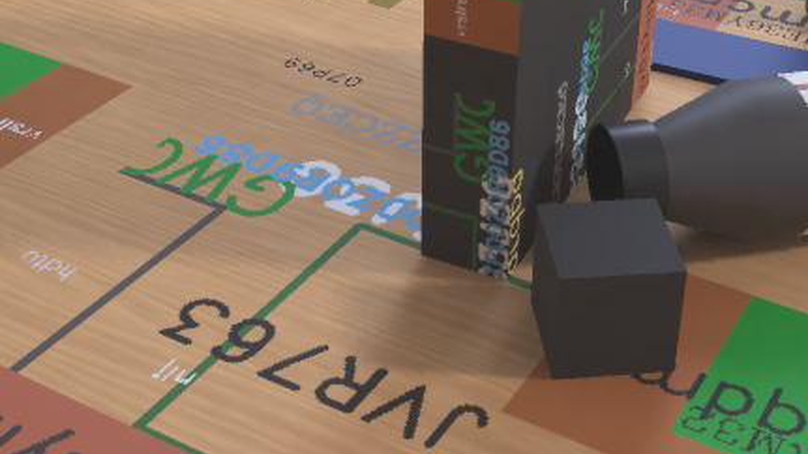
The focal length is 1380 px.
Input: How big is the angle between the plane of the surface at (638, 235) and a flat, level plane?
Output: About 0 deg
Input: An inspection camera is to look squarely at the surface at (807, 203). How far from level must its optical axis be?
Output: About 2 deg
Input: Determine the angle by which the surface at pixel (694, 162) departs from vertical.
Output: About 37 deg
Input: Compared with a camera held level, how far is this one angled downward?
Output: About 35 deg
